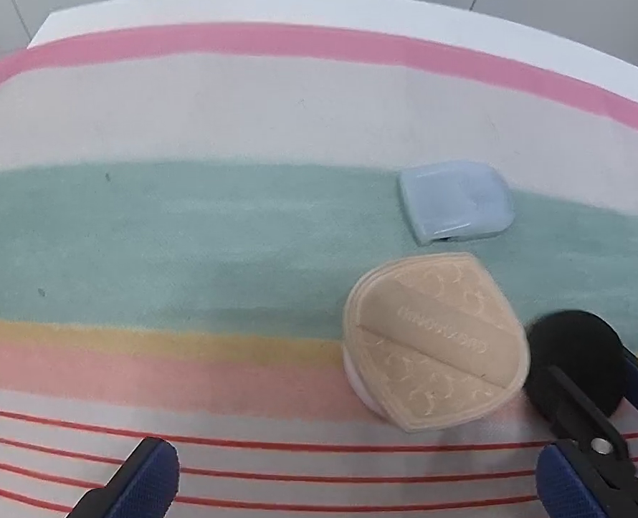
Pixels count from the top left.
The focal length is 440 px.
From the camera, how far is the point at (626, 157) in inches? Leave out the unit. 9.2
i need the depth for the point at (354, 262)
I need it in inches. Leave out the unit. 7.6
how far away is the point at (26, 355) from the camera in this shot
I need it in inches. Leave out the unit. 6.7
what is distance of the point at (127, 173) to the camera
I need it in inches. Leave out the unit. 8.2
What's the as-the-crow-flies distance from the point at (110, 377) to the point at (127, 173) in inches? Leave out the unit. 4.0
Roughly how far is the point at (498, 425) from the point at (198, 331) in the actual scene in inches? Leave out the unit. 5.3
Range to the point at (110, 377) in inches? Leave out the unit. 6.7
